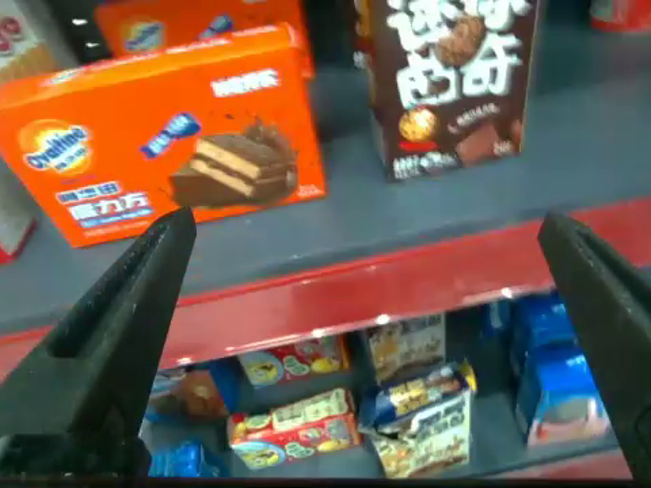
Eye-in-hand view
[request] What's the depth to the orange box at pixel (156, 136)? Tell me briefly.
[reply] Approximately 249 mm.
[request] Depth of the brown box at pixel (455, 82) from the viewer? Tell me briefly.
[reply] Its depth is about 255 mm.
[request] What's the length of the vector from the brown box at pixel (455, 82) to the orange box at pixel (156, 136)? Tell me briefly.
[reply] Looks like 170 mm.
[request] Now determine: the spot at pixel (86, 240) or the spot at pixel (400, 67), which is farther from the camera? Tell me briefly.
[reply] The more distant is the spot at pixel (86, 240).
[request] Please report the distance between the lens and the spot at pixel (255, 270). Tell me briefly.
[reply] I'd estimate 254 mm.
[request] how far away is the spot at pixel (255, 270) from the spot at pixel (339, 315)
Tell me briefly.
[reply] ~54 mm
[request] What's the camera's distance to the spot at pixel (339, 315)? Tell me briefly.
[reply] That's 254 mm.
